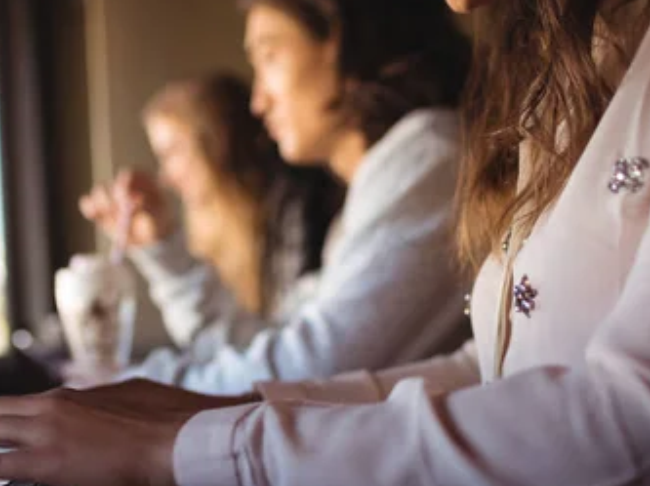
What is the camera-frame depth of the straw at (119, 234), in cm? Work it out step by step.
Edges: (127, 197), (112, 262)
Physical size across the view: about 14.4 cm
Size in pixels = sqrt((127 - 112)^2 + (262 - 197)^2) = 67 px
Focal length: about 1030 px
Depth = focal length * physical size / size in pixels = 1030 * 14.4 / 67 = 221.4 cm
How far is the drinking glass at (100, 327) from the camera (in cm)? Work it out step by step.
Edges: (91, 254), (100, 383)
Physical size across the view: about 22.6 cm
Size in pixels = sqrt((100 - 91)^2 + (383 - 254)^2) = 129 px
Depth = focal length * physical size / size in pixels = 1030 * 22.6 / 129 = 180.4 cm
